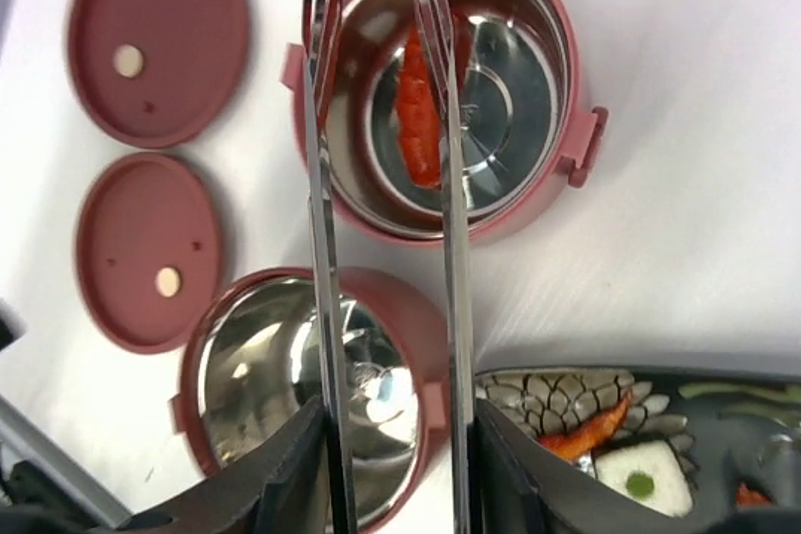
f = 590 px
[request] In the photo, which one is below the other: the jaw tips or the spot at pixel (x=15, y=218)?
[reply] The jaw tips appear below the spot at pixel (x=15, y=218) in the photo.
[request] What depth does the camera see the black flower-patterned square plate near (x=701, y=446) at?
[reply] Looks like 0.300 m.
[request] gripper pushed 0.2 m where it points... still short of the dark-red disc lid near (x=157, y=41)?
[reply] yep
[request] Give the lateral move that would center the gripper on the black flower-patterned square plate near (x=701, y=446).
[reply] Looks like 0.154 m to the right.
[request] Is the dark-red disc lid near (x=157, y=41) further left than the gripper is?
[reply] yep
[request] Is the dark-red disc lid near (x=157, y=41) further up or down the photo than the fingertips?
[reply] In the photo, the dark-red disc lid near (x=157, y=41) appears further up.
